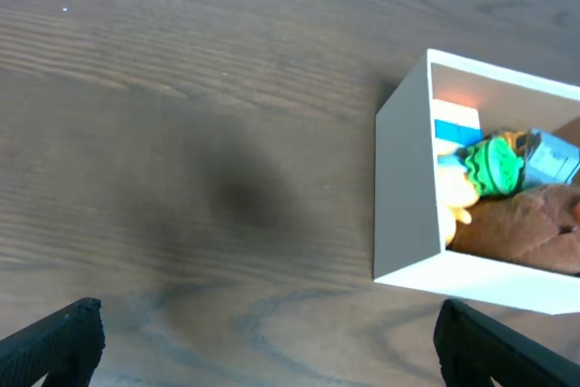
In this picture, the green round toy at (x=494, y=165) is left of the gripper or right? Right
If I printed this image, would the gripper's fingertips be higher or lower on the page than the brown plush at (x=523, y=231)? Lower
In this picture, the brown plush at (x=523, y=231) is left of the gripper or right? Right
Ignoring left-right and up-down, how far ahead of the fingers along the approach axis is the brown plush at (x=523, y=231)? 14.9 cm
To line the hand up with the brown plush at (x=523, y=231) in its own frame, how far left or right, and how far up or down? Right by 19.4 cm, down by 6.6 cm
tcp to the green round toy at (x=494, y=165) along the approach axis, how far 20.8 cm
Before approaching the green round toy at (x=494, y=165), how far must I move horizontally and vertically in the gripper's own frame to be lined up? Right by 19.8 cm, down by 3.6 cm
